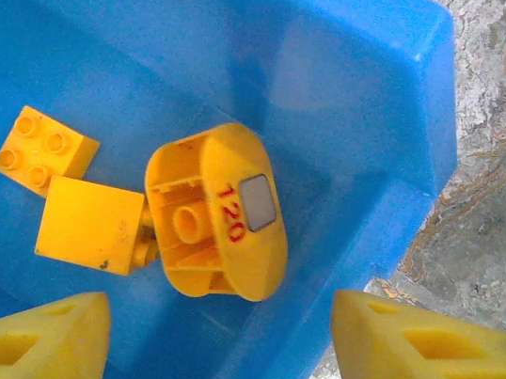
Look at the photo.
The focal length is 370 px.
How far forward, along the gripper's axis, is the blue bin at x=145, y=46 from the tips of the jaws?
about 85 mm
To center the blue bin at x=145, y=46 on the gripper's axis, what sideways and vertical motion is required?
29 mm left, 54 mm up
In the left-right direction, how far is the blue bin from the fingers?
29 mm left
